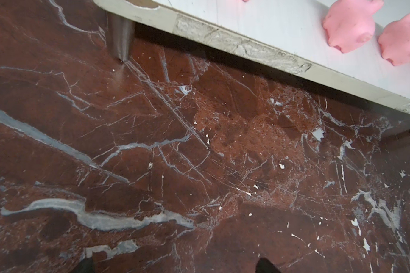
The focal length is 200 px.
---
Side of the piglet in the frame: right.
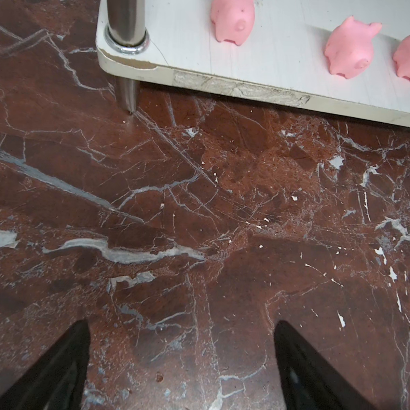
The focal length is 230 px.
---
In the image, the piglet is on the right.
